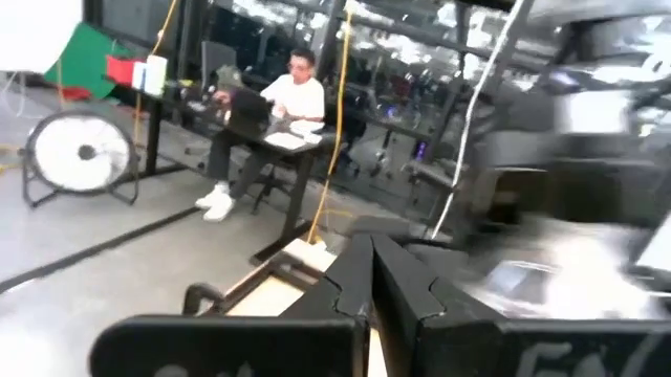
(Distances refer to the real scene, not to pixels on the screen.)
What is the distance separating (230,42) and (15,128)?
2152 mm

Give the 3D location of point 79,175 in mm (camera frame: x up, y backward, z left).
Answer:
(106, -2190, 1693)

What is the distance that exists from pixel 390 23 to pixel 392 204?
1.786m

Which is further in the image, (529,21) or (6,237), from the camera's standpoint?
(529,21)

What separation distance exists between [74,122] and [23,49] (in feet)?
9.328

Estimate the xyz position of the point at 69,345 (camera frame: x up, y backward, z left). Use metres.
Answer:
(-0.643, -1.405, 1.126)

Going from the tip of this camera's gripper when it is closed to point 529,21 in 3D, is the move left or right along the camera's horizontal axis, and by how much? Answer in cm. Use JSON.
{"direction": "right", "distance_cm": 158.4}

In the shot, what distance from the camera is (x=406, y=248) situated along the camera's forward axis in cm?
20.8

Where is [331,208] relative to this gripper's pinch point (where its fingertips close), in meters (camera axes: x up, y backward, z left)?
(-0.144, -3.106, 0.076)

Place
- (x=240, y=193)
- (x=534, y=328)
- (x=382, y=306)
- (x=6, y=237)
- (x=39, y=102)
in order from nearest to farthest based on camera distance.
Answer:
(x=534, y=328) < (x=382, y=306) < (x=6, y=237) < (x=240, y=193) < (x=39, y=102)

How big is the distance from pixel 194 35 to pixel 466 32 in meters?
2.852

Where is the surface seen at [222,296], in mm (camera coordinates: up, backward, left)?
(-187, -599, 206)

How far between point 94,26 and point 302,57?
326.8cm

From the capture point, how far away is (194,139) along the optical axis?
393.0cm

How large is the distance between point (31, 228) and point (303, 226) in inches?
67.45

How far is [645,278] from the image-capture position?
17.9 centimetres

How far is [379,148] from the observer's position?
3.522 m

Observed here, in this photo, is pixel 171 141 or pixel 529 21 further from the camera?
pixel 171 141

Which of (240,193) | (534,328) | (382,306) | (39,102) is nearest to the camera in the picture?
(534,328)

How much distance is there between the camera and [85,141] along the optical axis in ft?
7.261

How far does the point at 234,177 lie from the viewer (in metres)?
3.139

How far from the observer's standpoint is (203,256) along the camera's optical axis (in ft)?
7.107

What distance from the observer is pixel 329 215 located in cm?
308.3

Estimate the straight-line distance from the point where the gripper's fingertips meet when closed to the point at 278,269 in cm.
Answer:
66.3

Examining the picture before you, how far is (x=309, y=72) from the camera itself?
8.270ft

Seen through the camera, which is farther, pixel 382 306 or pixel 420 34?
pixel 420 34

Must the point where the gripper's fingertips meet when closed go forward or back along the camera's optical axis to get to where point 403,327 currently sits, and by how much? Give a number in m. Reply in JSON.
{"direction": "back", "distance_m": 0.041}
